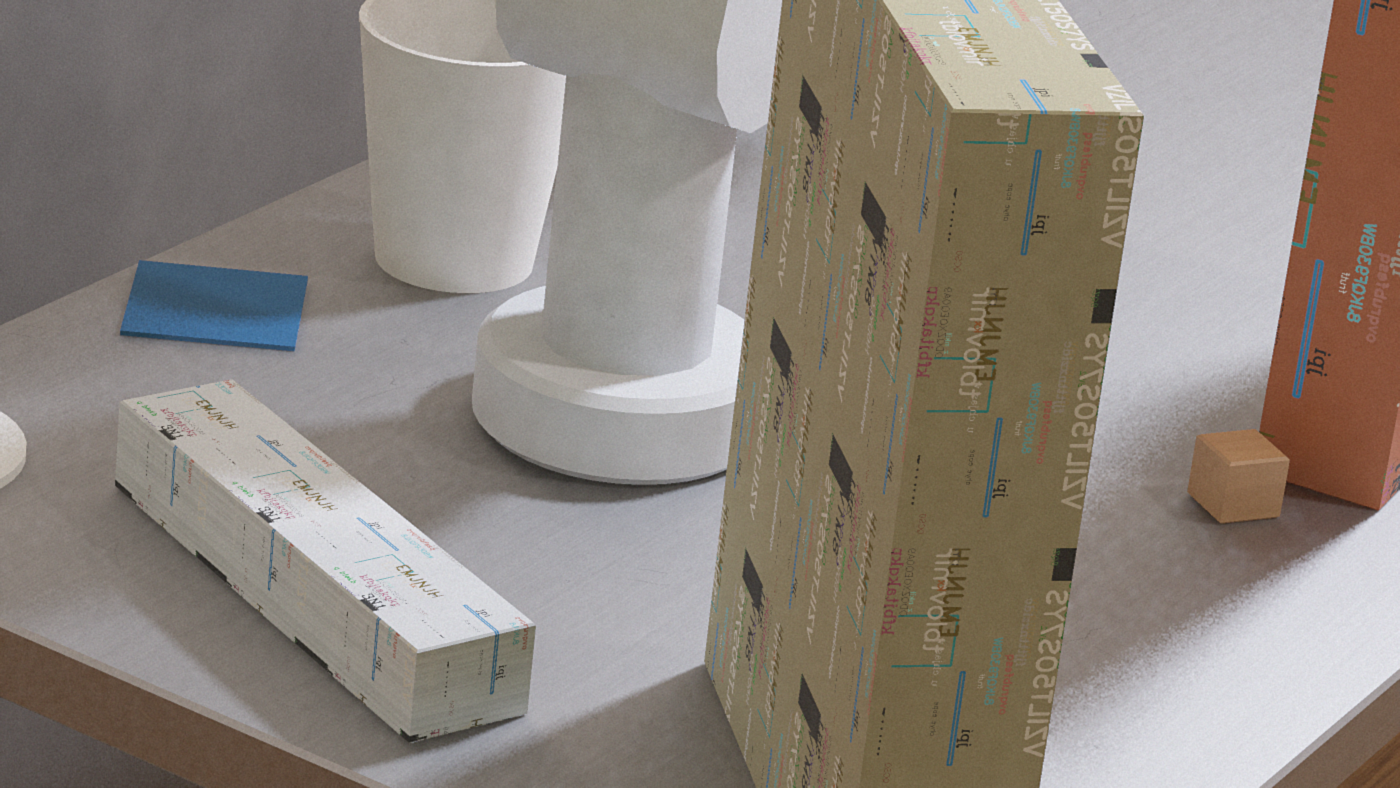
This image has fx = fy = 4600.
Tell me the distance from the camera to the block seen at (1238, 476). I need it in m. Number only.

1.70

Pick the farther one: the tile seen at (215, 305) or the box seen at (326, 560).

tile

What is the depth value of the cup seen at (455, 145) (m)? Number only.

1.78

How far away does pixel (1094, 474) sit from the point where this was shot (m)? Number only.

1.73

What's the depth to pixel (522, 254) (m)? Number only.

1.83

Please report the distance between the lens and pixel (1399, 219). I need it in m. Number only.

1.68

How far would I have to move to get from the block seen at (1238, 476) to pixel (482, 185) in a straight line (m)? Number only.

0.32

